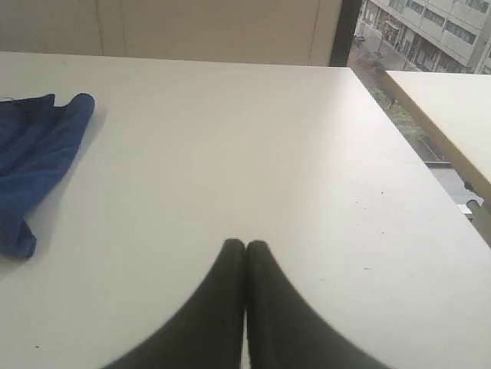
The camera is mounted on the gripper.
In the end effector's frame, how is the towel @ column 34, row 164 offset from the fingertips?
The hand-frame displacement from the fingertips to the towel @ column 34, row 164 is 8.3 inches to the left, 2.3 inches down and 10.6 inches forward.
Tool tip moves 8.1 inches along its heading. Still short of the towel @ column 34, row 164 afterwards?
yes
